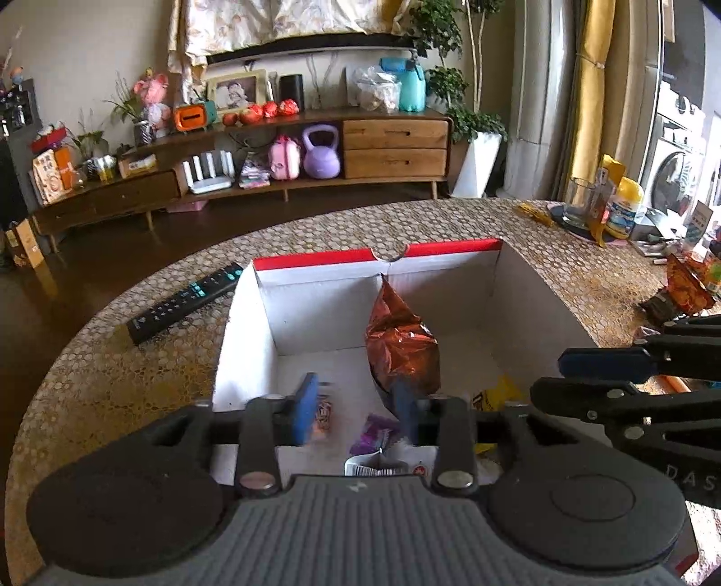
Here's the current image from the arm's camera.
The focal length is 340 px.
**Which of the surface at (508, 382) and the surface at (480, 107) is the camera farther from?
[a] the surface at (508, 382)
[b] the surface at (480, 107)**
[b] the surface at (480, 107)

**Which of the surface at (225, 162) and the surface at (396, 209) is the camera farther from?
[a] the surface at (225, 162)
[b] the surface at (396, 209)**
[a] the surface at (225, 162)

**Which of the surface at (293, 30) and the surface at (254, 103) is the camera farther from?
[a] the surface at (293, 30)
[b] the surface at (254, 103)**
[b] the surface at (254, 103)

**What is the depth value of the surface at (414, 85)?
[a] 1.33 meters
[b] 2.36 meters**
[a] 1.33 meters

**How long would a straight line from the surface at (480, 107) to the surface at (225, 162) be?
[a] 2.85 meters
[b] 0.64 meters
[c] 1.35 meters
[d] 0.30 meters**
[c] 1.35 meters

